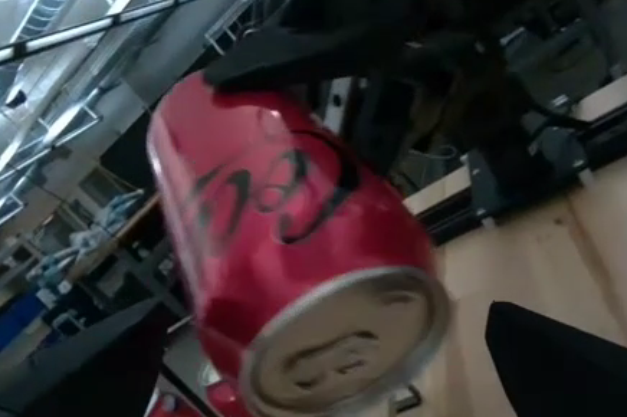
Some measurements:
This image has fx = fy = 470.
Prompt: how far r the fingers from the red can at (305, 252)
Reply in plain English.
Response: Straight-line range from the fingertips to the red can at (305, 252): 2.0 centimeters.

